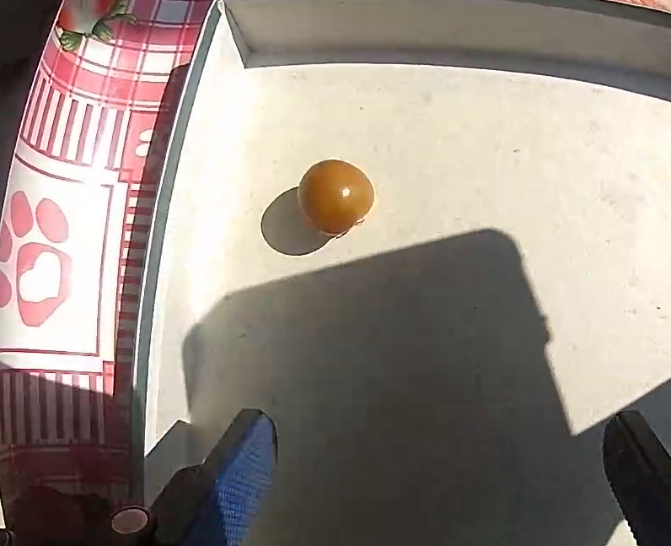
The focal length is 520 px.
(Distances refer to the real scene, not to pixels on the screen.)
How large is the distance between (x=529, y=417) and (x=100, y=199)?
0.169 m

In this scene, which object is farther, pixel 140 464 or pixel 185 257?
pixel 185 257

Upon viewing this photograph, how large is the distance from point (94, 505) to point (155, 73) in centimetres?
16.7

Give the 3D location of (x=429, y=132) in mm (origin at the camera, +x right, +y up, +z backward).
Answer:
(31, 48, -170)

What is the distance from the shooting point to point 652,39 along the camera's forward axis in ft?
0.453

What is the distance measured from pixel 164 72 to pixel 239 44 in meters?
0.036

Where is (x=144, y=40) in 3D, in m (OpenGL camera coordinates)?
(-0.084, 0.095, -0.193)

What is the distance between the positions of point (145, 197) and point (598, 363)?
0.557 ft

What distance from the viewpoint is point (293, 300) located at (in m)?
0.171

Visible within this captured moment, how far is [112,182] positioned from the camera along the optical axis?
185 mm

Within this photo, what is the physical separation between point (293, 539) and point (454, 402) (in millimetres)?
72

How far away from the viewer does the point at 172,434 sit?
16.1 centimetres

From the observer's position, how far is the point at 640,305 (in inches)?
5.76

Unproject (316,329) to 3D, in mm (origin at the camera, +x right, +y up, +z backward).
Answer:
(-6, -18, -168)

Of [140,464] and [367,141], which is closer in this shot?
[140,464]

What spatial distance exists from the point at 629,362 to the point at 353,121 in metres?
0.123

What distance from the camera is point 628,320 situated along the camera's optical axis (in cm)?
14.6

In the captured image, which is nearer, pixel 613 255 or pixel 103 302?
pixel 613 255

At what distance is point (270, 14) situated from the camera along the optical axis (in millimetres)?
167

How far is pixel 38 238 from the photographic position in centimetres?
16.5

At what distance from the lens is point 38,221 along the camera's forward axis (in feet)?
0.544
